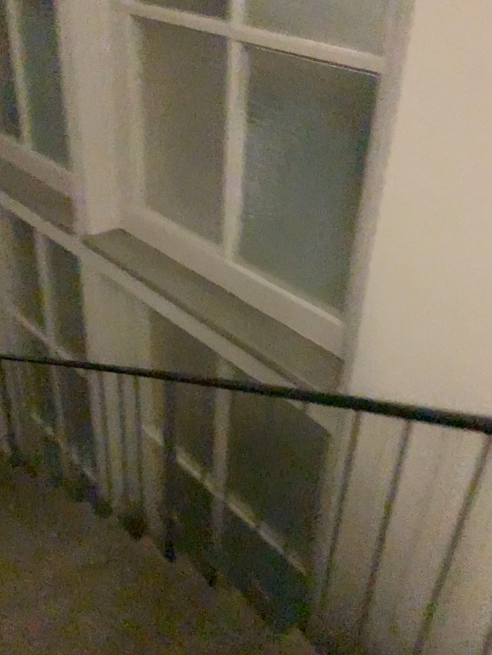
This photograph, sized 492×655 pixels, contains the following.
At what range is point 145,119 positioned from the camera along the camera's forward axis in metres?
2.70

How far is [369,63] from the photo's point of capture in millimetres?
1802

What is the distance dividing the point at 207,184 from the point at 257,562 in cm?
142

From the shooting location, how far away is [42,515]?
3.56 meters

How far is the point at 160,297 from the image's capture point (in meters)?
2.66

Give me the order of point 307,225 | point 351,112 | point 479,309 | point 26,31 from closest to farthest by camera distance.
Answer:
point 479,309, point 351,112, point 307,225, point 26,31

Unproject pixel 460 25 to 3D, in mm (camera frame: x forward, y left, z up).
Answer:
(1348, -443, 624)

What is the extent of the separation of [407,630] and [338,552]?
0.33 metres

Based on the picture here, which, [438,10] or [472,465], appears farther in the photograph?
[472,465]

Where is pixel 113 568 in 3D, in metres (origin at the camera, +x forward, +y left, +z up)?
(2.80, 0.55, -1.00)

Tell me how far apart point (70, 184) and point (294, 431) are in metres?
1.59

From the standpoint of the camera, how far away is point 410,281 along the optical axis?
167cm

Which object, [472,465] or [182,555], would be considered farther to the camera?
[182,555]

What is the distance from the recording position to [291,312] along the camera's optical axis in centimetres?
240

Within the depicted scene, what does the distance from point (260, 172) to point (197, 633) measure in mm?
1556

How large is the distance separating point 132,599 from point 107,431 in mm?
1376

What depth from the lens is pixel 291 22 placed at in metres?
1.98

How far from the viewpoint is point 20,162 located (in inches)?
140

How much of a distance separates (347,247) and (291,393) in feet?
1.63

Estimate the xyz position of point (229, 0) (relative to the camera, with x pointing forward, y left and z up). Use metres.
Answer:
(2.09, 0.05, 1.05)

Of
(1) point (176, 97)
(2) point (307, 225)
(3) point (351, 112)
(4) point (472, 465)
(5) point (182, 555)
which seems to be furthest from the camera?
(5) point (182, 555)

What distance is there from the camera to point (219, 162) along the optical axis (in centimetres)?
247

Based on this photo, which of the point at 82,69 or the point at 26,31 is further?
the point at 26,31
